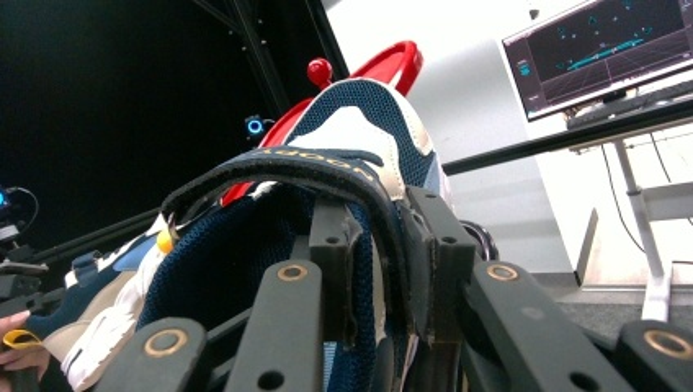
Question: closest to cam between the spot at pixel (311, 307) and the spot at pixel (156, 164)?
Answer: spot at pixel (311, 307)

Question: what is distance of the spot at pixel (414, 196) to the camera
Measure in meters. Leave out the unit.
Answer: 0.11

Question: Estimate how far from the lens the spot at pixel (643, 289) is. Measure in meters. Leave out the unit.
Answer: 1.42

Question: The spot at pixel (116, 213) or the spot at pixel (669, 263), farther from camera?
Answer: spot at pixel (669, 263)

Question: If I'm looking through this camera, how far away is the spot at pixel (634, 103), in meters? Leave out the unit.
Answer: 1.25

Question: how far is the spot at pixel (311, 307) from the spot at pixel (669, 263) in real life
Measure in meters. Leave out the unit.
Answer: 1.98

